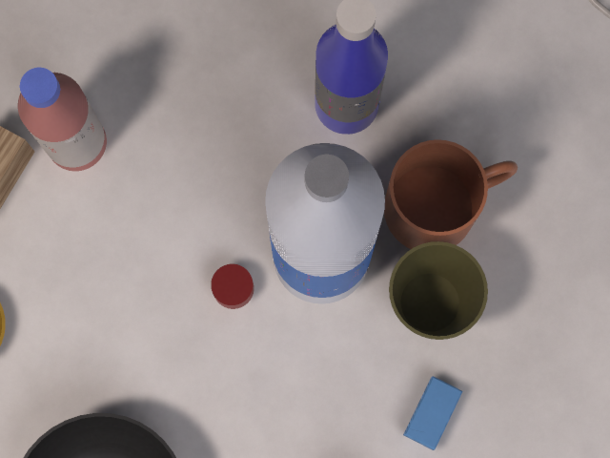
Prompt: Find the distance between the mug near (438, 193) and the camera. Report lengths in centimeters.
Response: 117.7 cm.

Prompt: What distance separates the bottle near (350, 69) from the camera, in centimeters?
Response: 103.4 cm.

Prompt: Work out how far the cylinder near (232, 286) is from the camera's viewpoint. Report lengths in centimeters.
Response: 114.2 cm.

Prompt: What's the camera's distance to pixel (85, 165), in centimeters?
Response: 117.4 cm.

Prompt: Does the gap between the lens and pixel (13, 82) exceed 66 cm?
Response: Yep.

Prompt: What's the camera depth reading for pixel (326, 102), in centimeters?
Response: 112.0 cm.

